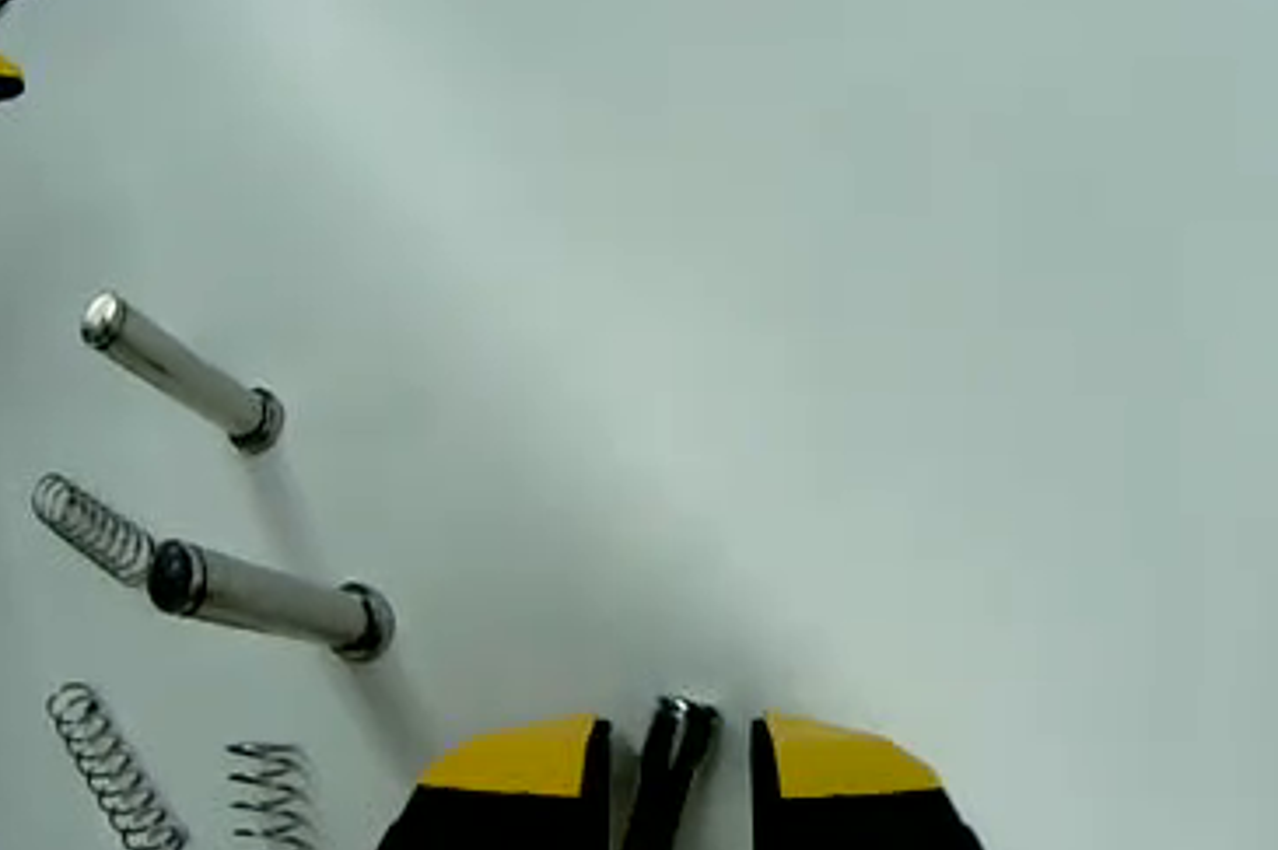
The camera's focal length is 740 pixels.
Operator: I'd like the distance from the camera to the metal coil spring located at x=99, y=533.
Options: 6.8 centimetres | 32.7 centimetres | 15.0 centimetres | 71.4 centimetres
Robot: 15.0 centimetres
